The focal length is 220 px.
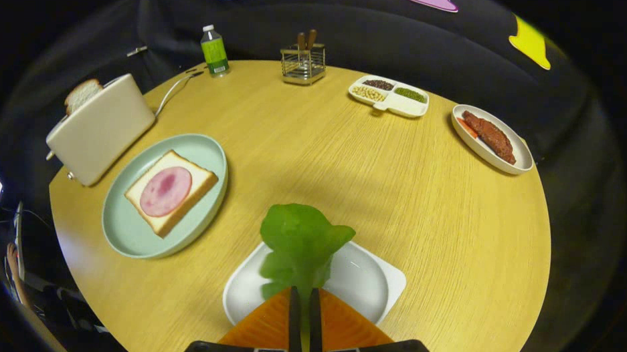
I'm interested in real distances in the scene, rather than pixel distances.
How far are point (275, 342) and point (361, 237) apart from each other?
163 millimetres

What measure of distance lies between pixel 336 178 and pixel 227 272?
17.8 centimetres

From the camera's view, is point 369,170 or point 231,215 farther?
point 369,170

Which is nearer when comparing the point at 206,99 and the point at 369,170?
the point at 369,170

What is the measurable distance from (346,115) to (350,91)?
86mm

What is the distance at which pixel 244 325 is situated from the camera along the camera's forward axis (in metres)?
0.082

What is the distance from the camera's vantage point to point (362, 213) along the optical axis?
23.7 cm

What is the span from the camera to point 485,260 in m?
0.184

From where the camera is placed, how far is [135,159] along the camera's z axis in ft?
0.863

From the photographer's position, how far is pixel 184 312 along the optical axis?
6.09 inches

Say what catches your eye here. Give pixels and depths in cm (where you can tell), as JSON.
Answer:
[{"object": "white tray", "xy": [373, 284], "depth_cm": 17.5}, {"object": "pale green plate", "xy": [131, 235], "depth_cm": 20.1}, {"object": "cream toaster", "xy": [102, 127]}, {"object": "round wooden table", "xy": [410, 204], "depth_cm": 24.2}, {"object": "leafy greens", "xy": [302, 241]}, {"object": "wire caddy", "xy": [302, 65]}]

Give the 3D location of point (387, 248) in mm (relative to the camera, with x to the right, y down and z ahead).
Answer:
(77, 83, 206)

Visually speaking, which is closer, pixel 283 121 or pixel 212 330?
pixel 212 330

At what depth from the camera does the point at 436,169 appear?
0.280m

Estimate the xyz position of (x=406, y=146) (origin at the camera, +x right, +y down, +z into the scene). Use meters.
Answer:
(0.141, -0.055, 0.314)

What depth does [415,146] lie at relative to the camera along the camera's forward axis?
1.029ft

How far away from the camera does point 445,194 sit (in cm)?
25.1

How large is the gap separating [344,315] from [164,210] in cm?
23.0
